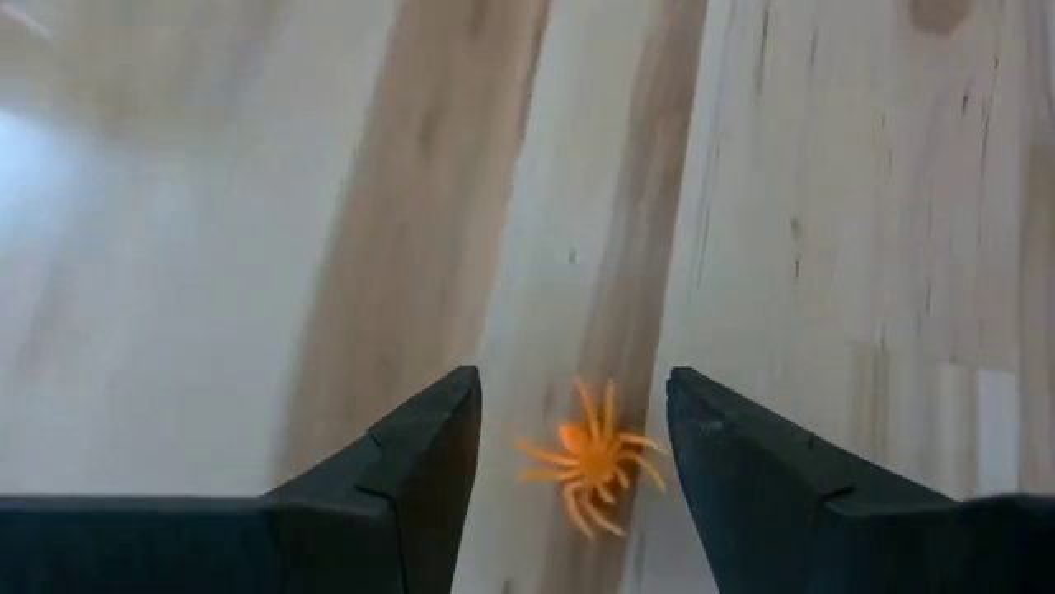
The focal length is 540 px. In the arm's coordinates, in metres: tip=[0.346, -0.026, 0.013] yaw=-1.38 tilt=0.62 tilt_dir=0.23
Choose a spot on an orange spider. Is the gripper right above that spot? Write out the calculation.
Orange spider: pixel (590, 439)
Going straight down, the gripper lands at: (575, 402)
Offset right in the picture ≈ 0.003 m
Offset up in the picture ≈ -0.009 m
Picture right, in the arm's axes = (cos(yaw), sin(yaw)) = (cos(-1.38), sin(-1.38)) = (0.190, -0.982)
Picture up, in the arm's axes = (-sin(yaw), cos(yaw)) = (0.982, 0.190)
Move = offset right * picture right + offset up * picture up = 0.003 * (0.190, -0.982) + (-0.009) * (0.982, 0.190) = (-0.008, -0.005) m
Target = tip + move = (0.346, -0.026) + (-0.008, -0.005) = (0.338, -0.031) m
Length of the move = sqrt((-0.008)^2 + (-0.005)^2) = 0.009 m
Lined up (within 0.02 m)? 0.009 < 0.02, so yes
